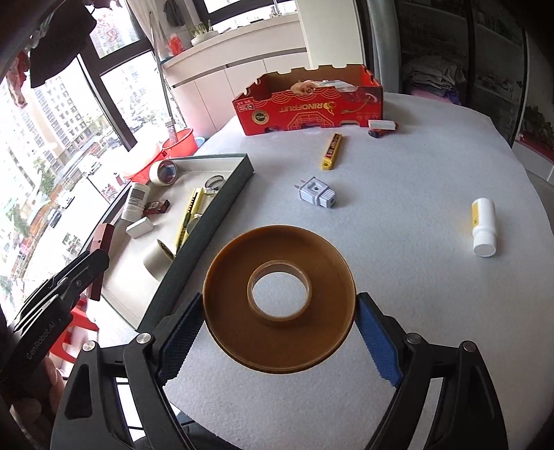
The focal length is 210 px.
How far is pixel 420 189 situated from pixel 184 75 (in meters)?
1.647

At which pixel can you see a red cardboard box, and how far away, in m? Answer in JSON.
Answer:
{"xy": [308, 105], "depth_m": 0.339}

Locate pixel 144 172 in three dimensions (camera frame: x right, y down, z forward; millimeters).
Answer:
(-872, -416, 1136)

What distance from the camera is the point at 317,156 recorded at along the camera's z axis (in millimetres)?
321

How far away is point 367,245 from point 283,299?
10.4 cm

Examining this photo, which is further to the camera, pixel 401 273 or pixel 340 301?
pixel 401 273

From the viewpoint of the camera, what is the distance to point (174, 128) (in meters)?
1.302

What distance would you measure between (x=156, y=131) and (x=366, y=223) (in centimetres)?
183.6

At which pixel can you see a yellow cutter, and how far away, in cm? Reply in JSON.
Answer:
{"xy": [194, 207], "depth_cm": 29.5}

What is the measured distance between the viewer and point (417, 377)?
0.047 metres

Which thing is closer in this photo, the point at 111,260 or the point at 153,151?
the point at 111,260

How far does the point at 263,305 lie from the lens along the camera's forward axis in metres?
0.201

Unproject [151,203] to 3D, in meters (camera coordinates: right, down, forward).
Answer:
(-0.235, -0.061, 0.337)

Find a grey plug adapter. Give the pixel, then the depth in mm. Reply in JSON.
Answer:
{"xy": [317, 193], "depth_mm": 248}

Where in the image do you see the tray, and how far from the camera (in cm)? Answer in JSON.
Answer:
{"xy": [221, 207], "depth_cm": 27.5}

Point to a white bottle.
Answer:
[482,226]

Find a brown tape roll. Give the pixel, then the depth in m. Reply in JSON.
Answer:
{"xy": [279, 299], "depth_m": 0.201}

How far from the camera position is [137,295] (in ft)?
0.780

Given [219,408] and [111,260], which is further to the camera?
[111,260]

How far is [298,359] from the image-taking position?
0.297 ft

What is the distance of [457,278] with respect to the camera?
0.527 feet

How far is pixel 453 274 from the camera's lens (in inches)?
6.50

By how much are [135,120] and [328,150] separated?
5.489ft
